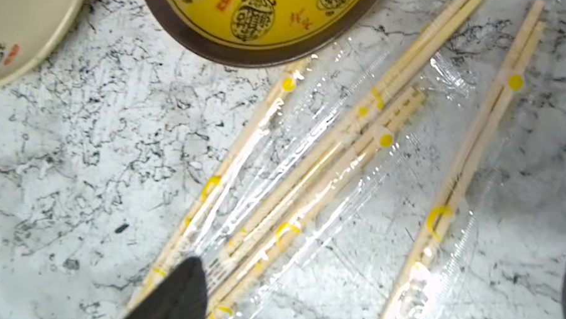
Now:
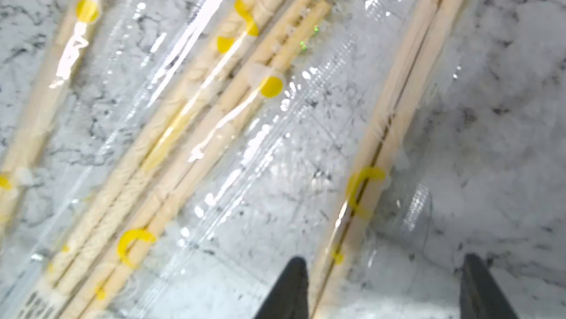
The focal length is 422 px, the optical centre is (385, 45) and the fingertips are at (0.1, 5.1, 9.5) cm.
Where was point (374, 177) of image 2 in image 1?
[446, 213]
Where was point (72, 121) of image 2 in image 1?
[262, 149]
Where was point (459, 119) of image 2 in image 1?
[499, 176]
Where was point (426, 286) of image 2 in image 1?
[470, 292]
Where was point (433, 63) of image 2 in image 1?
[486, 144]
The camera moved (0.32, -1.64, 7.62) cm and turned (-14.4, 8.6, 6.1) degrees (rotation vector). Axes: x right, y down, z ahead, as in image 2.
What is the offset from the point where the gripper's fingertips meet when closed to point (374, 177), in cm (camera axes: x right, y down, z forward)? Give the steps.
Same point in image 1: (446, 213)
Lens distortion: small, but non-square pixels can throw off triangulation
Estimated depth ≈ 11.1 cm
Right of the camera ≈ -0.3 cm
Down from the camera ≈ 3.2 cm
Offset = (right, down, depth) − fingertips = (-0.3, 3.2, 11.1) − (0.1, 5.1, 9.5) = (-0.4, -1.9, 1.6) cm
Would the fingertips close on that exact spot? no
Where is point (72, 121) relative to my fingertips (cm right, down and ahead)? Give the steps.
Same point in image 1: (262, 149)
Lens distortion: small
With the camera's turn undone = (262, 149) rotated by (14.4, -8.6, -6.1) degrees = (202, 60)
Shift in x = 202 − 72 = 130 px
Pixels from centre = 202 − 385 = -183 px
Depth = (focal length × move right − pixels from centre × move ahead) ÷ shift = (422 × 0.32 − (-183) × 7.62) ÷ 130 = (135.04 − (-1394.46)) ÷ 130 = 1529.5 ÷ 130 = 11.8 cm
Right of the camera = (x − centre x) × depth ÷ focal length = (72 − 385) × 11.8 ÷ 422 = -8.8 cm
Down from the camera = (y − centre y) × depth ÷ focal length = (121 − 45) × 11.8 ÷ 422 = 2.1 cm
Offset = (right, down, depth) − fingertips = (-8.8, 2.1, 11.8) − (0.1, 5.1, 9.5) = (-8.9, -3.0, 2.3) cm
Would the fingertips close on that exact spot? no
